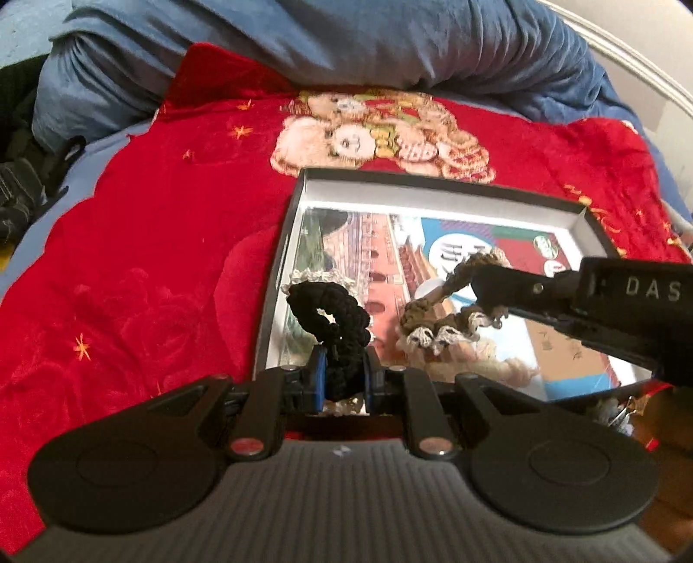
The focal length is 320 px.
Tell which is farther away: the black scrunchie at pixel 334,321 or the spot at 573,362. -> the spot at 573,362
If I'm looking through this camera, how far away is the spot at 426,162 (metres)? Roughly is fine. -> 0.37 metres
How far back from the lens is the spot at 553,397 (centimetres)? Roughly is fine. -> 18 centimetres
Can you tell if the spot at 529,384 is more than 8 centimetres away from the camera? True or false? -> true
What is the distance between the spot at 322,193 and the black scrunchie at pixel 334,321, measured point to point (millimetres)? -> 170 millimetres
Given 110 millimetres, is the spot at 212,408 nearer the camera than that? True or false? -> true
